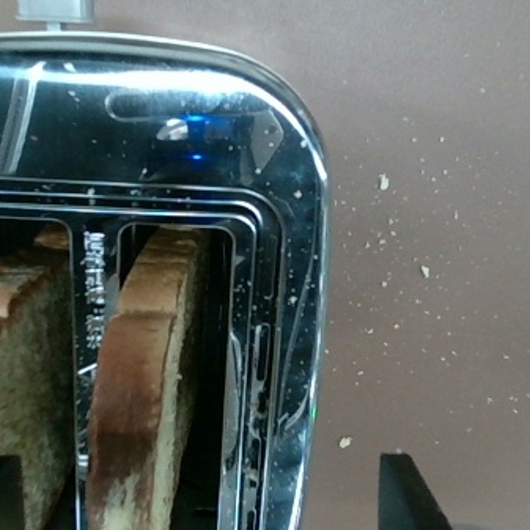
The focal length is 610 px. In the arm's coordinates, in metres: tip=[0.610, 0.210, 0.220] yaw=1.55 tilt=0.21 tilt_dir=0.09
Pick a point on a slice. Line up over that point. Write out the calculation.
Slice: at (143, 395)
Spot straight below the gripper: (207, 367)
Offset right in the picture ≈ -0.014 m
Offset up in the picture ≈ 0.021 m (measured parallel to the ground, though from here the point appears below the landing spot)
Picture right, in the arm's axes = (cos(yaw), sin(yaw)) = (cos(1.55), sin(1.55)) = (0.021, 1.000)
Picture up, in the arm's axes = (-sin(yaw), cos(yaw)) = (-1.000, 0.021)
Move = offset right × picture right + offset up × picture up = -0.014 × (0.021, 1.000) + 0.021 × (-1.000, 0.021) = (-0.021, -0.014) m
New position = tip + move = (0.610, 0.210) + (-0.021, -0.014) = (0.589, 0.196) m
Length of the move = √((-0.021)² + (-0.014)²) = 0.025 m
Lined up before moving (within 0.02 m)? 0.025 ≥ 0.02, so no
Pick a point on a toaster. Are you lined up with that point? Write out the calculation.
Toaster: at (104, 136)
Spot straight below the gripper: (207, 367)
Offset right in the picture ≈ -0.027 m
Offset up in the picture ≈ 0.083 m
Picture right, in the arm's axes = (cos(yaw), sin(yaw)) = (cos(1.55), sin(1.55)) = (0.021, 1.000)
Picture up, in the arm's axes = (-sin(yaw), cos(yaw)) = (-1.000, 0.021)
Move = offset right × picture right + offset up × picture up = -0.027 × (0.021, 1.000) + 0.083 × (-1.000, 0.021) = (-0.084, -0.025) m
New position = tip + move = (0.610, 0.210) + (-0.084, -0.025) = (0.526, 0.185) m
Length of the move = √((-0.084)² + (-0.025)²) = 0.088 m
Lined up (within 0.02 m)? 0.088 ≥ 0.02, so no
